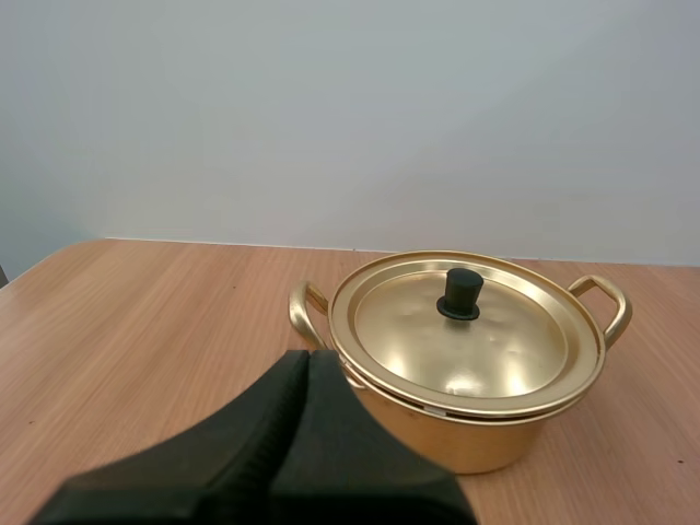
Is the spot at pixel (x=140, y=165) at a shallower depth than the spot at pixel (x=295, y=31)? Answer: no
Distance of the spot at pixel (x=566, y=430) from the lens? I need it in centimetres. Answer: 28.3cm
Work out how far the spot at pixel (x=238, y=121) is from the spot at pixel (x=667, y=261). I need it in centimetres. Answer: 51.2cm
Compute the depth of the spot at pixel (x=667, y=261) in camera coordinates. I need it in centimetres. Answer: 49.7cm
